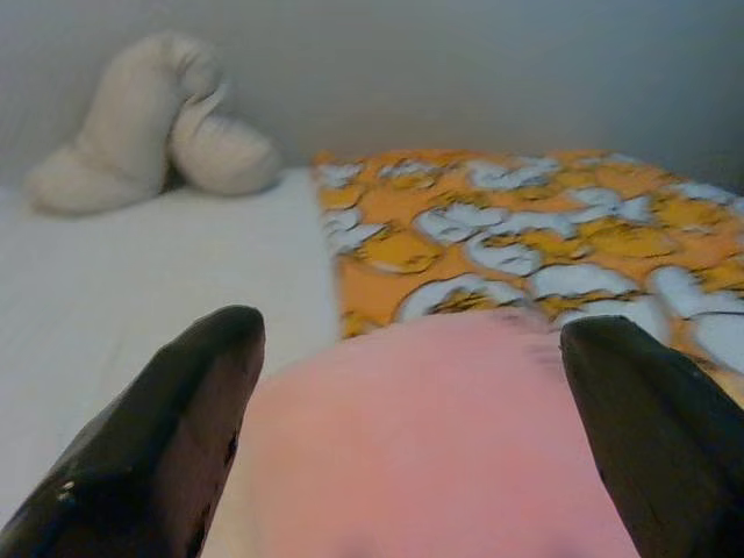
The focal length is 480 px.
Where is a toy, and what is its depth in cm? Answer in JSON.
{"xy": [145, 122], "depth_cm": 87.3}
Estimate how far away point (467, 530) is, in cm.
18.7
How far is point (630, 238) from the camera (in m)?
0.739
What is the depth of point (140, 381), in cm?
7.0
